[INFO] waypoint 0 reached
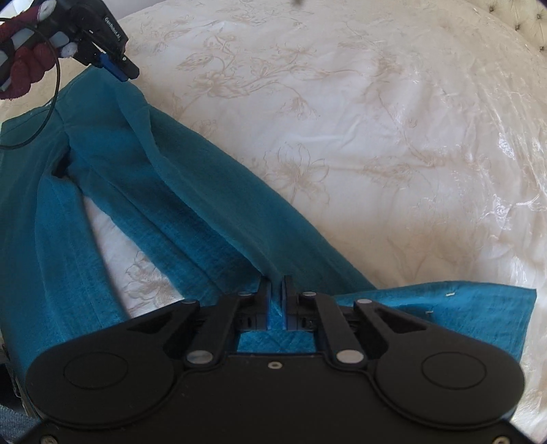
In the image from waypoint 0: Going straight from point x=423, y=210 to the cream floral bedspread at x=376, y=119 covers 5.1 inches.
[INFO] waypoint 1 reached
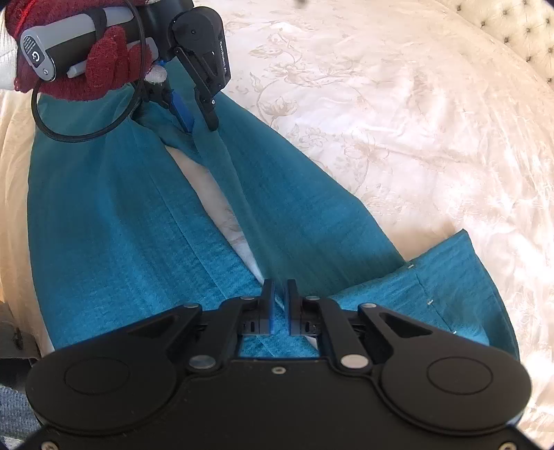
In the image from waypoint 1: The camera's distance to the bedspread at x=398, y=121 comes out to 13.3 inches.
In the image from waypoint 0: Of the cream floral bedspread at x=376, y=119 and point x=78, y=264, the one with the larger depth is the cream floral bedspread at x=376, y=119.
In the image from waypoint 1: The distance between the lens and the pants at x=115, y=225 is 8.8 inches.
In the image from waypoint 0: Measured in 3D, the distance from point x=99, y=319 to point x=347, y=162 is 11.4 inches.
